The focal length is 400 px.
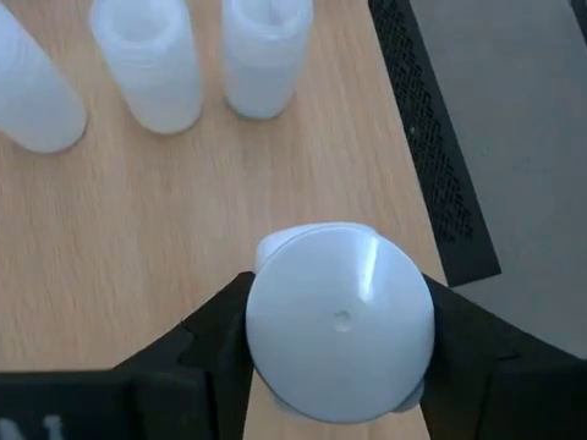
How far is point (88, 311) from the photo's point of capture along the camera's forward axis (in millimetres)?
161

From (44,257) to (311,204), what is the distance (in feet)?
0.387

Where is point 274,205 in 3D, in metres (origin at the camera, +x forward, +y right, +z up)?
(0.183, -0.009, 0.006)

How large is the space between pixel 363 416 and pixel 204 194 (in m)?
0.125

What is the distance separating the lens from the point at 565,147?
122.7 cm

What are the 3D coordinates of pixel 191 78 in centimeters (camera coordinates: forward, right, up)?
(15.7, -4.1, 5.7)

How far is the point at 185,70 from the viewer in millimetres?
148

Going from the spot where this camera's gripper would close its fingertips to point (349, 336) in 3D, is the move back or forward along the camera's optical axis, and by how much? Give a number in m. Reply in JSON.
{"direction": "back", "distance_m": 0.030}

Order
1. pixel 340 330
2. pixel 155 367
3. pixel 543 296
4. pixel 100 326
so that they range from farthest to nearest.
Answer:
pixel 543 296 → pixel 100 326 → pixel 340 330 → pixel 155 367

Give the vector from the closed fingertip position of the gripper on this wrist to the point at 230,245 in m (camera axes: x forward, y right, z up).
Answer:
(0.067, -0.036, 0.008)

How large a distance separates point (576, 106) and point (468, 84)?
0.364 meters

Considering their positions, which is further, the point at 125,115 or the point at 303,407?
the point at 125,115

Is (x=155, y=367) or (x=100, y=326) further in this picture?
(x=100, y=326)

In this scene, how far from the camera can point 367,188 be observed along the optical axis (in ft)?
0.628

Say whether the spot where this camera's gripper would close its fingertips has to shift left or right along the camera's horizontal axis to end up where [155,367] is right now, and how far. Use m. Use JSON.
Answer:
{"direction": "left", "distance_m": 0.029}

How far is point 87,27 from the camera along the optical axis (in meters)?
0.188

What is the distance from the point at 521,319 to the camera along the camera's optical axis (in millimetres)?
1079

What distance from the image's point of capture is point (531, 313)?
3.567ft

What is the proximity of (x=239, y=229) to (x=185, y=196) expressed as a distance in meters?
0.029

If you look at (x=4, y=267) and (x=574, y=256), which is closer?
(x=4, y=267)

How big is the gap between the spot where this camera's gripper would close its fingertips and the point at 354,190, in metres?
0.090

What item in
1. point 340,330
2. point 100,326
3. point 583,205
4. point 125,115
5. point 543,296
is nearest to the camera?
point 340,330

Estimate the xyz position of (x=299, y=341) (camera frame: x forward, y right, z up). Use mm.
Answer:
(80, 1, -25)

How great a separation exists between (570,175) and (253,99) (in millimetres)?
1341

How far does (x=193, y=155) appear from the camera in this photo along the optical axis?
0.182 metres

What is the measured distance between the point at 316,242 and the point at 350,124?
5.02 inches

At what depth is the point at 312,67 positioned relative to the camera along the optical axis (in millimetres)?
201
